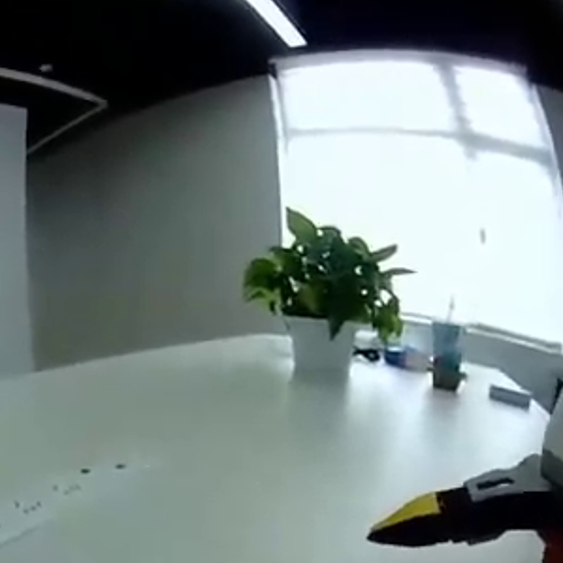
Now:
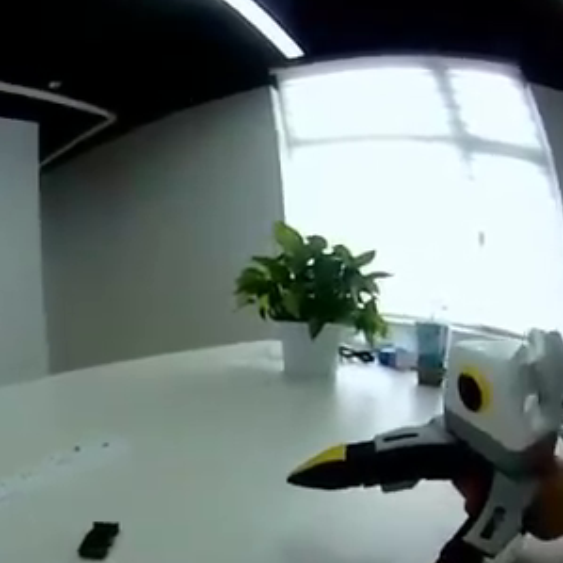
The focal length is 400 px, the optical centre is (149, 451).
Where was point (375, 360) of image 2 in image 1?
[381, 359]
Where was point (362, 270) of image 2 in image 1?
[381, 265]
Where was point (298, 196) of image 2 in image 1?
[297, 186]
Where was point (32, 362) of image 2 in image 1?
[19, 354]
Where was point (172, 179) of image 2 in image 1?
[164, 168]
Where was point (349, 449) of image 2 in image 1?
[439, 498]
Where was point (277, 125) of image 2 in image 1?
[275, 114]
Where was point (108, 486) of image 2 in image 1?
[135, 527]
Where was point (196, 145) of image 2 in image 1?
[190, 134]
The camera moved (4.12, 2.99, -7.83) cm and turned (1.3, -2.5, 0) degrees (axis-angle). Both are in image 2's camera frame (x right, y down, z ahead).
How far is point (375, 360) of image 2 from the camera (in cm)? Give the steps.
Match in image 1: (381, 359)
Lens distortion: too large to triangulate
Estimated depth: about 111.1 cm
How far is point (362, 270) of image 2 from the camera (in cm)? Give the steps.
Match in image 1: (381, 265)
Lens distortion: too large to triangulate
Estimated depth: about 75.0 cm
